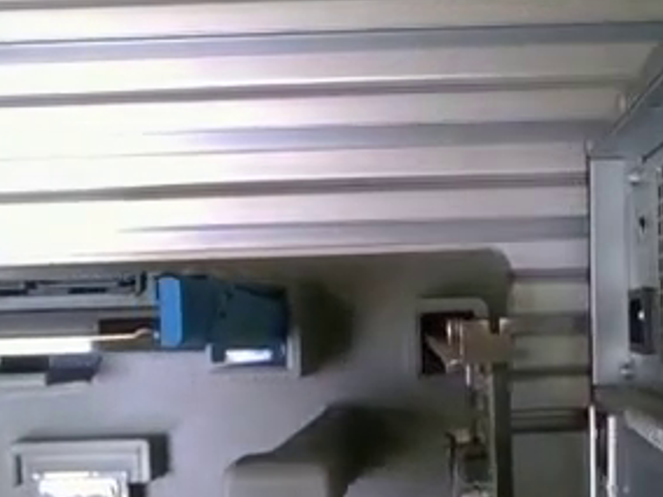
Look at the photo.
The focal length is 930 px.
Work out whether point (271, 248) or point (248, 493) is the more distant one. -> Point (271, 248), it's more distant.
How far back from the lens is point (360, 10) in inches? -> The camera is 15.3 inches from point (360, 10).
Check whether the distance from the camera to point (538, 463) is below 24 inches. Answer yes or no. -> yes
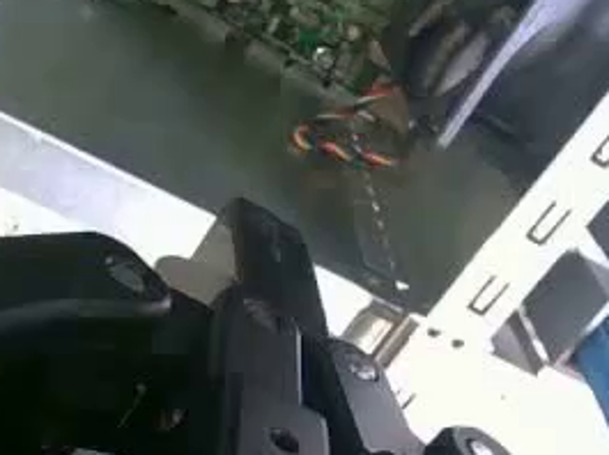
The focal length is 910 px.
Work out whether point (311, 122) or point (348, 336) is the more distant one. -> Point (311, 122), it's more distant.
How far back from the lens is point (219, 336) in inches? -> The camera is 4.3 inches from point (219, 336).
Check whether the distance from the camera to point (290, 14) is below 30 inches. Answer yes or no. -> yes
